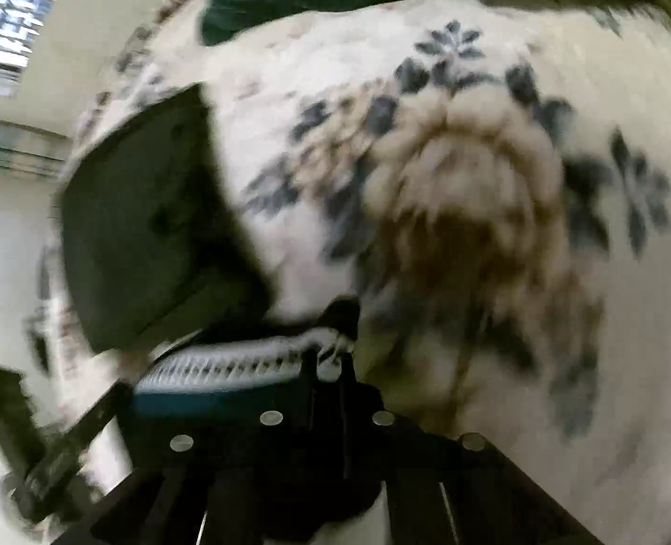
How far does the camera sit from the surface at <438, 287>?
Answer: It's roughly 5.1 inches from the lens.
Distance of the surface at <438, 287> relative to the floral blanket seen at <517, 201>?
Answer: Roughly 2.3 inches.
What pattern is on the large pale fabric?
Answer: Large flowers with dark leaves
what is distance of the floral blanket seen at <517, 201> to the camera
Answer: The depth is 4.5 inches.
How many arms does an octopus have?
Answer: Eight
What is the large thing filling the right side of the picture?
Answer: A pale blanket or bed cover
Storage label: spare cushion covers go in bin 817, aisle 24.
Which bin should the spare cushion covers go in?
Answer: The spare cushion covers should go in bin 817.
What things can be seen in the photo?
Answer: A pale fabric cover, a dark flat item, a black object with a white band, and parts of a dark gripper are in view.
